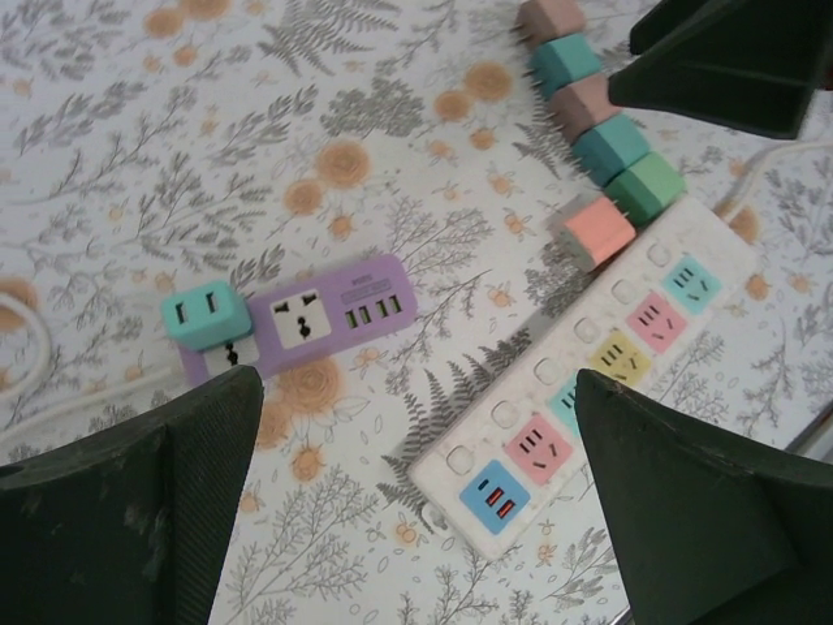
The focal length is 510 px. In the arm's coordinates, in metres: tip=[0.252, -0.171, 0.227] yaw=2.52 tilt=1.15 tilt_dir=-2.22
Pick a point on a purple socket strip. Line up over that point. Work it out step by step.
Purple socket strip: at (341, 311)
Where the gripper would land: (396, 426)
Error right in the picture ≈ -0.039 m
Error up in the picture ≈ 0.073 m
Picture right, in the arm's axes = (cos(yaw), sin(yaw)) = (cos(2.52), sin(2.52)) = (-0.813, 0.582)
Picture up, in the arm's axes = (-sin(yaw), cos(yaw)) = (-0.582, -0.813)
Move = error right × picture right + error up × picture up = -0.039 × (-0.813, 0.582) + 0.073 × (-0.582, -0.813) = (-0.011, -0.082) m
New position = tip + move = (0.252, -0.171) + (-0.011, -0.082) = (0.241, -0.253) m
Length of the move = √((-0.011)² + (-0.082)²) = 0.083 m
Lined up before moving (within 0.02 m)? 0.083 ≥ 0.02, so no
